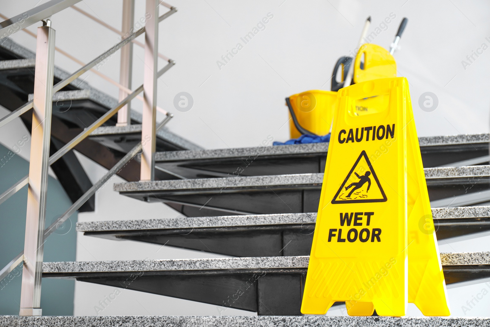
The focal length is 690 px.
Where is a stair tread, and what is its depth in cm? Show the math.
Position in the image: (304, 147)
Endpoints: (157, 157), (488, 138)
Size in pixels = sqrt((488 - 157)**2 + (157 - 138)**2) = 332 px
Real size ~ 112.9 cm
Distance from the camera = focal length * real size / size in pixels = 690 * 112.9 / 332 = 234.6 cm
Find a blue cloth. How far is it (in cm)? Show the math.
Position in the image: (306, 139)
Endpoints: (272, 143), (329, 137)
Size in pixels = sqrt((329 - 272)**2 + (143 - 137)**2) = 57 px
Real size ~ 21.9 cm
Distance from the camera = focal length * real size / size in pixels = 690 * 21.9 / 57 = 265.1 cm
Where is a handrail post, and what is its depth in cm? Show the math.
Position in the image: (38, 171)
Endpoints: (28, 313), (48, 19)
Size in pixels = sqrt((48 - 28)**2 + (313 - 19)**2) = 295 px
Real size ~ 80.2 cm
Distance from the camera = focal length * real size / size in pixels = 690 * 80.2 / 295 = 187.6 cm
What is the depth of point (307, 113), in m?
2.78
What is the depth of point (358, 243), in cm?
171.5
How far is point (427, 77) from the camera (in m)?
3.34
